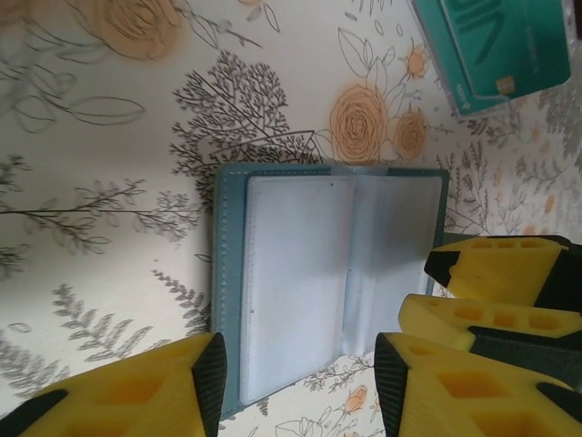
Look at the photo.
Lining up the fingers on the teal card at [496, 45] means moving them 4.0 inches to the right and 2.9 inches up.
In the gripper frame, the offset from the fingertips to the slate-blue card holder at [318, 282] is 0.4 inches to the right, 0.9 inches down and 2.5 inches forward.
